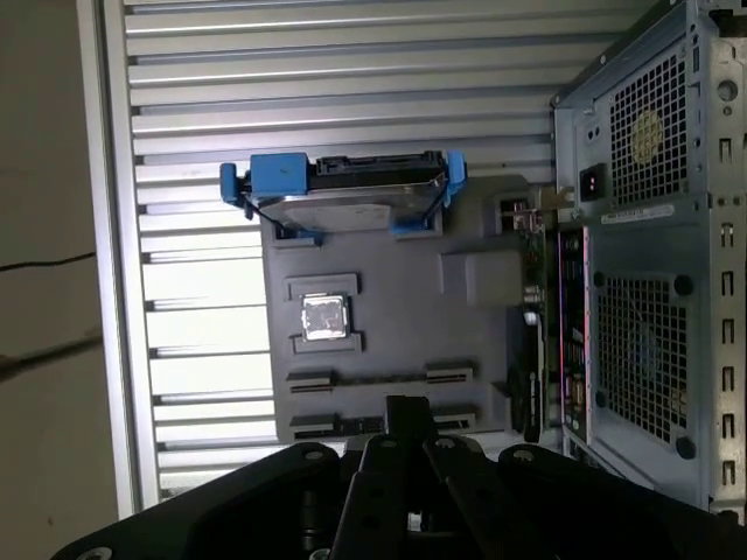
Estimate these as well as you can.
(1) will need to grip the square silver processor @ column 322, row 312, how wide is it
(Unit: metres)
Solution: about 0.034 m
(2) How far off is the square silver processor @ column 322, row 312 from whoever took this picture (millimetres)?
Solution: about 358 mm
